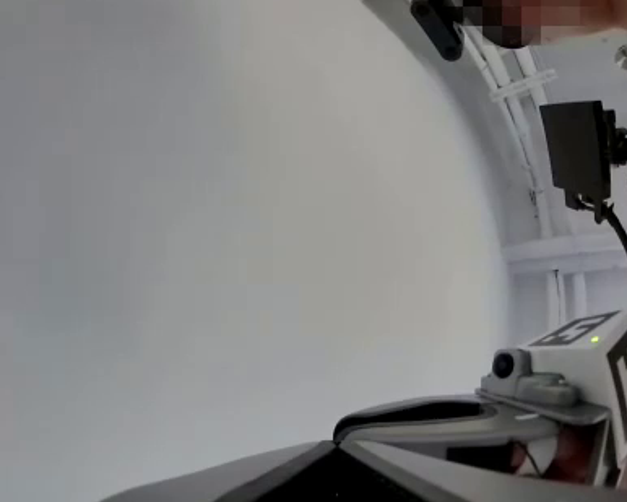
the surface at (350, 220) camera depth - 58.2 centimetres
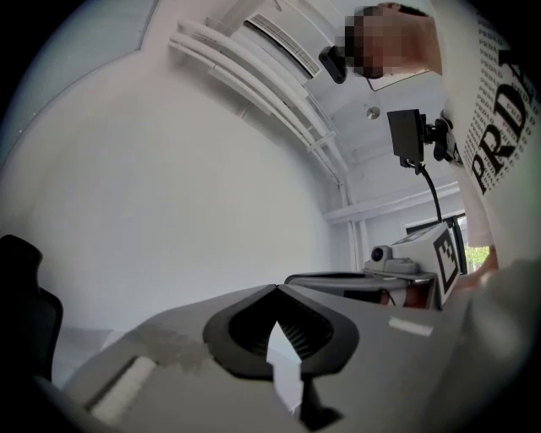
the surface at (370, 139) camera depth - 179.2 centimetres
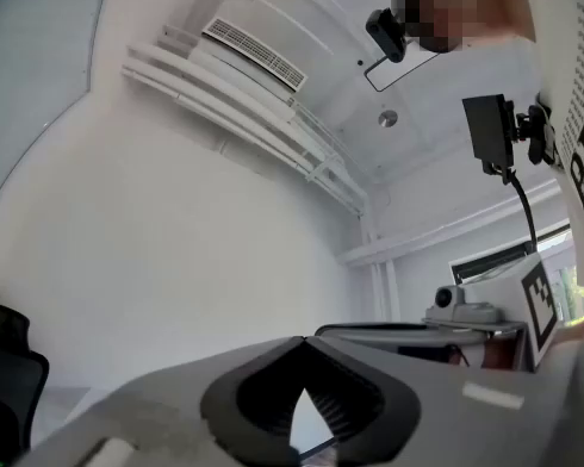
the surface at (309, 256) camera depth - 191.4 centimetres
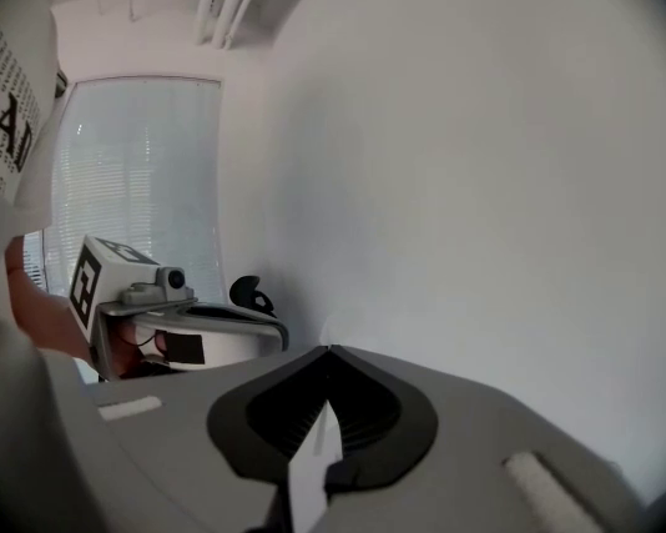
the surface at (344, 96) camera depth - 48.5 centimetres
